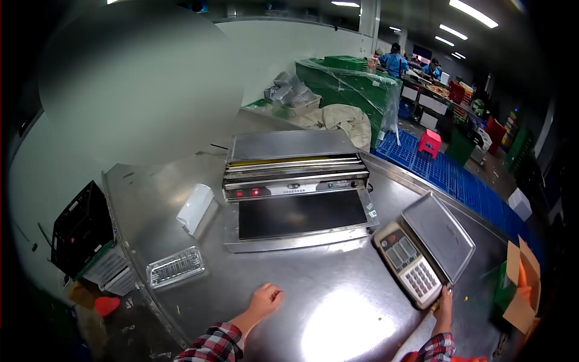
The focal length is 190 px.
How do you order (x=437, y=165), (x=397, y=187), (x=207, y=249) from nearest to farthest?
(x=207, y=249)
(x=397, y=187)
(x=437, y=165)

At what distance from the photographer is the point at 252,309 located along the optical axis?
0.389 meters

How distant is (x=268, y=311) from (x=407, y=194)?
2.496 feet

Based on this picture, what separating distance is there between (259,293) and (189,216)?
14.51 inches

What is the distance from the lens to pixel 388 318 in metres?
0.396

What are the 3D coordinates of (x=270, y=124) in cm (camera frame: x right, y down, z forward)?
(-14.7, -36.6, 116.1)

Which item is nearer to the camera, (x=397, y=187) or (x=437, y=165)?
(x=397, y=187)

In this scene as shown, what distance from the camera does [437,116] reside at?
2817mm

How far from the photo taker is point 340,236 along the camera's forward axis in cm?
57.2

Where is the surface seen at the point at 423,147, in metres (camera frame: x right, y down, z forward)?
(1.889, -0.497, 2.181)

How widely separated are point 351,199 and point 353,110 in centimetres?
150.1

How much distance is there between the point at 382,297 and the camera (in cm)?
44.8

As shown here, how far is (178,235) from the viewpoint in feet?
1.927

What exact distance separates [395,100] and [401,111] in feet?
5.713

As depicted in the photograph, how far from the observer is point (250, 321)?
36.1 centimetres

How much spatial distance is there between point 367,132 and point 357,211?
1449mm

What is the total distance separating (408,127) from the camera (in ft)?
9.416

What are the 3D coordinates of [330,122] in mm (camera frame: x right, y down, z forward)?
(389, -614, 1839)

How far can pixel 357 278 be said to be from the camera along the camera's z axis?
499 millimetres

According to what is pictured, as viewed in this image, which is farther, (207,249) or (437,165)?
(437,165)

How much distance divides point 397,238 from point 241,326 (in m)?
0.547

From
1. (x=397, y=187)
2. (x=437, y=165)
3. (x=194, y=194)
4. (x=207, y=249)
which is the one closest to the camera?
(x=207, y=249)
